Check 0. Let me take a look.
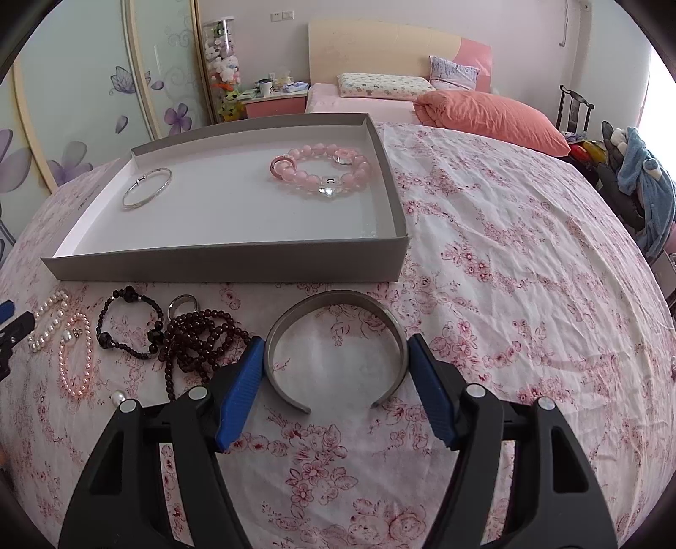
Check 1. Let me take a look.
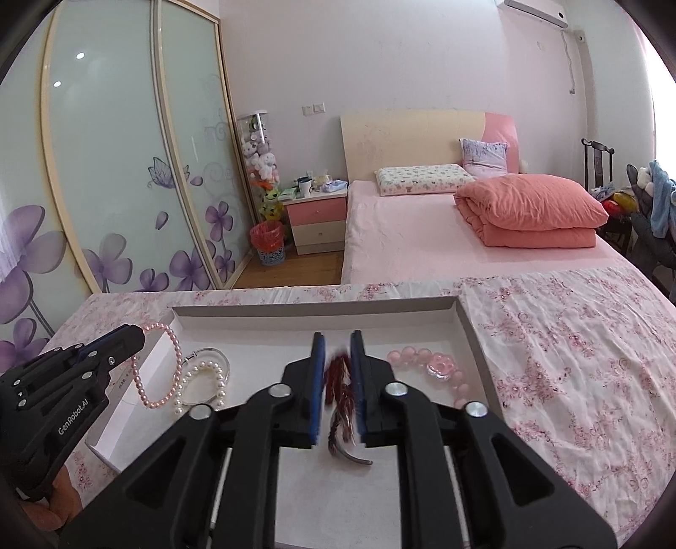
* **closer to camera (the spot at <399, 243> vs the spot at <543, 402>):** spot at <543, 402>
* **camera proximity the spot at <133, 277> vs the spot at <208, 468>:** spot at <208, 468>
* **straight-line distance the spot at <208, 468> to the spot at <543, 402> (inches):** 9.1
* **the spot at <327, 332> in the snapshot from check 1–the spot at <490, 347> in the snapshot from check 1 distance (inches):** 6.3
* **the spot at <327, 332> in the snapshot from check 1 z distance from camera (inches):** 10.0
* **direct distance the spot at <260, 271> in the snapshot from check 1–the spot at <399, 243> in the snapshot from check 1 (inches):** 48.5
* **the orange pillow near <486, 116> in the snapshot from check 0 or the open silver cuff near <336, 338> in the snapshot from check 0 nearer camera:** open silver cuff
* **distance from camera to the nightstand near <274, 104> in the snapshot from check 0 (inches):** 60.1
